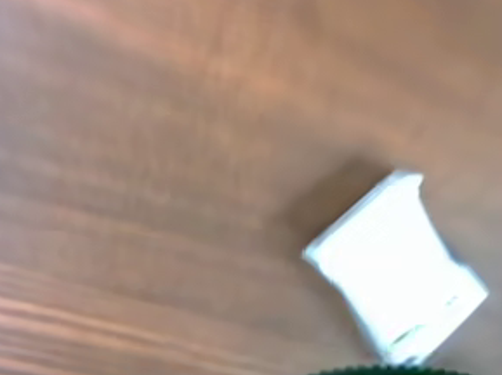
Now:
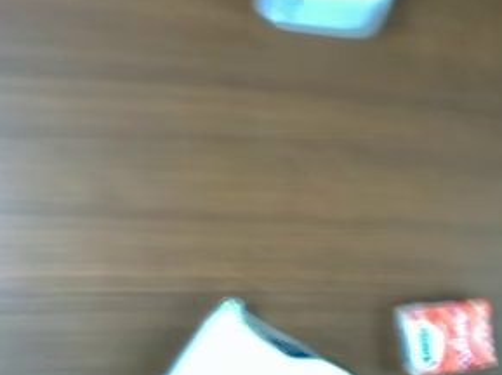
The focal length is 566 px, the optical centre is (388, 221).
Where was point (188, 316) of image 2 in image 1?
[349, 175]
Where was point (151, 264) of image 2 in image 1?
[328, 101]
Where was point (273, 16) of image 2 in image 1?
out of view
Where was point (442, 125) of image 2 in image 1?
out of view
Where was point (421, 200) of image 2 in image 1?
out of view
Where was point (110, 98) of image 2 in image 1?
out of view
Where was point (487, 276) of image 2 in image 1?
out of view
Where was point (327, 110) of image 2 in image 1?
out of view
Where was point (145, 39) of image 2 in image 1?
out of view
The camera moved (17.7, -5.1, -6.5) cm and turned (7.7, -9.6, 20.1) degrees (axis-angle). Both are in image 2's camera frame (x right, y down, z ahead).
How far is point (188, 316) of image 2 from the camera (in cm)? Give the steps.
Same point in image 1: (349, 175)
Lens distortion: small
Without the rotation = (349, 175) rotated by (-7.7, 9.6, -20.1) degrees = (442, 249)
Shift in x = 442 - 188 = 254 px
Pixels from centre = 442 - 388 = 54 px
Depth = (focal length × move right - pixels from centre × move ahead) / shift = (566 × 17.7 - 54 × (-6.5)) / 254 = (10018.2 - (-351)) / 254 = 10369.2 / 254 = 40.8 cm
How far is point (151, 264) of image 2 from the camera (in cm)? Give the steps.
Same point in image 1: (328, 101)
Lens distortion: small
Without the rotation = (328, 101) rotated by (-7.7, 9.6, -20.1) degrees = (398, 189)
Shift in x = 398 - 151 = 247 px
Pixels from centre = 398 - 388 = 10 px
Depth = (focal length × move right - pixels from centre × move ahead) / shift = (566 × 17.7 - 10 × (-6.5)) / 247 = (10018.2 - (-65)) / 247 = 10083.2 / 247 = 40.8 cm
